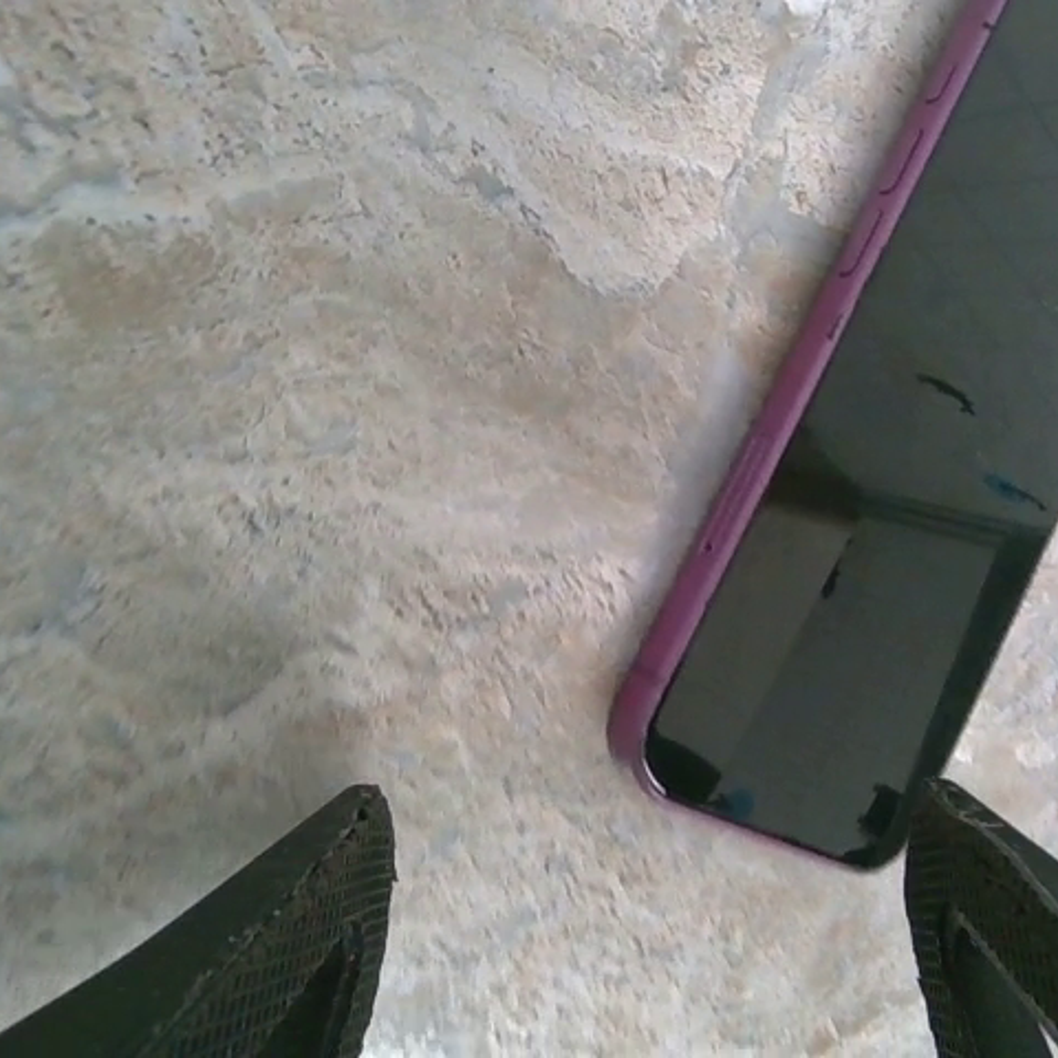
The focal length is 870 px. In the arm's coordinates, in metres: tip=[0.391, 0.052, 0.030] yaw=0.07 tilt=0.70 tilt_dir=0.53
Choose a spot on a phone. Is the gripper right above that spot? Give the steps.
Phone: pixel (821, 649)
Going straight down, the gripper lands at: (538, 753)
Error right in the image ≈ 0.044 m
Error up in the image ≈ 0.008 m
Image right, in the arm's axes = (cos(yaw), sin(yaw)) = (cos(0.07), sin(0.07)) = (0.998, 0.070)
Image up, in the arm's axes = (-sin(yaw), cos(yaw)) = (-0.070, 0.998)
Move = error right · image right + error up · image up = 0.044 · (0.998, 0.070) + 0.008 · (-0.070, 0.998) = (0.043, 0.011) m
Target = tip + move = (0.391, 0.052) + (0.043, 0.011) = (0.434, 0.063) m
Distance to move = √(0.043² + 0.011²) = 0.044 m
Lined up (within 0.02 m)? 0.044 ≥ 0.02, so no
